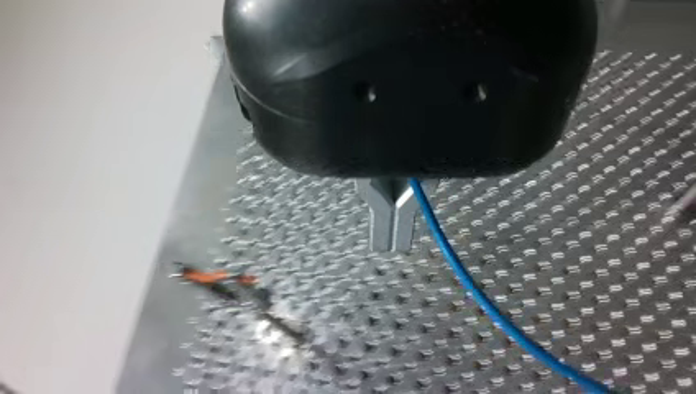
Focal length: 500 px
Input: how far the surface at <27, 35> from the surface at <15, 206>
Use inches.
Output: 9.0 inches
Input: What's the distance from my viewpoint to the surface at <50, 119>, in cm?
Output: 52.1 centimeters
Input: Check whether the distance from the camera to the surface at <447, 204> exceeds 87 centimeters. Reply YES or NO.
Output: NO
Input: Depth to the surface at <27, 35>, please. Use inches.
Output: 22.8 inches
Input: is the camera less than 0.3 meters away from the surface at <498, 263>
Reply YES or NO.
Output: NO
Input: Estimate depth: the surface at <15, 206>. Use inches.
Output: 18.9 inches
